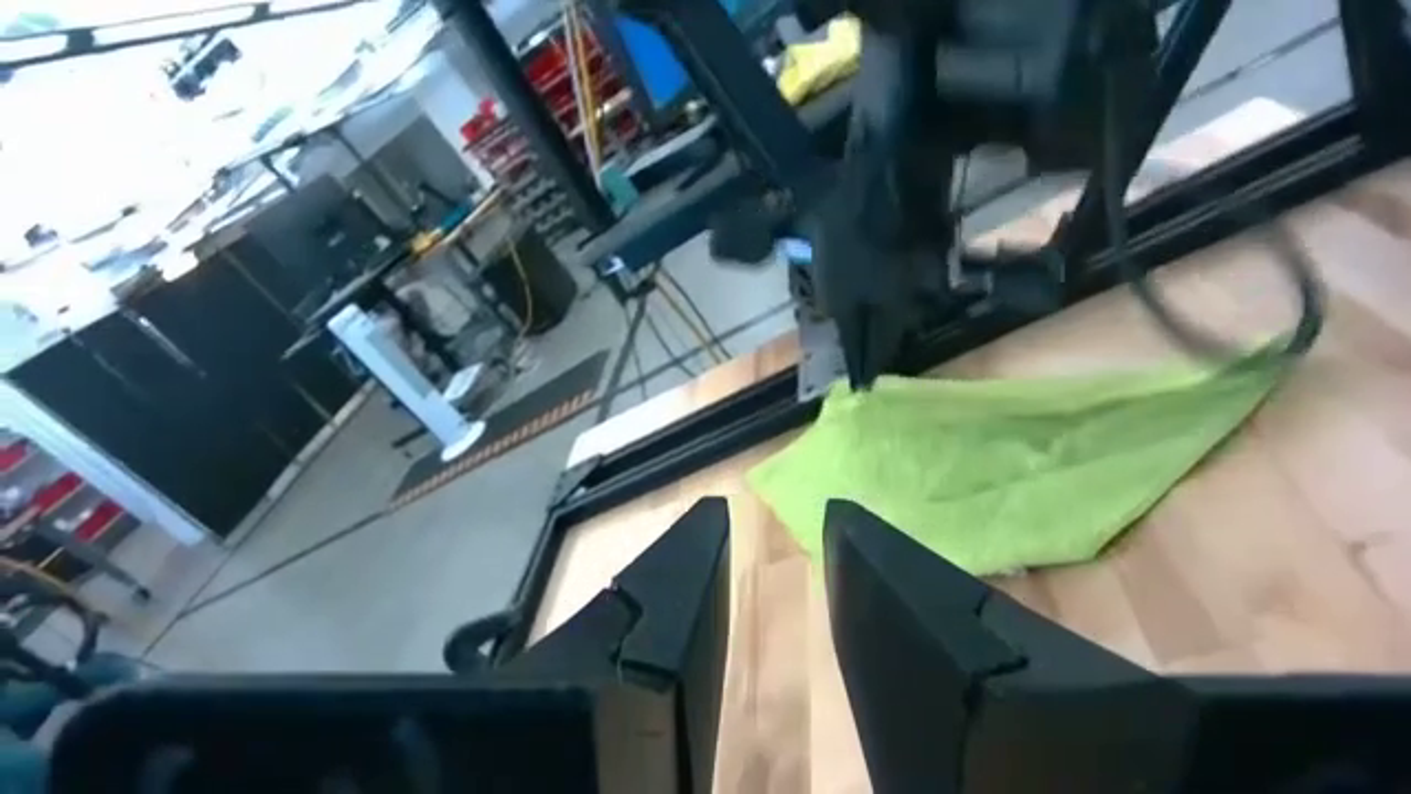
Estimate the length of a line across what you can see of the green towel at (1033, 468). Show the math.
Physical size ~ 31.2 cm
Edges: (753, 488), (1199, 457)
Size in pixels = sqrt((1199 - 753)**2 + (488 - 457)**2) = 447 px
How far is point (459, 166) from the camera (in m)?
5.279
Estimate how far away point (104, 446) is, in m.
4.574
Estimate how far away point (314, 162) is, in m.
4.988
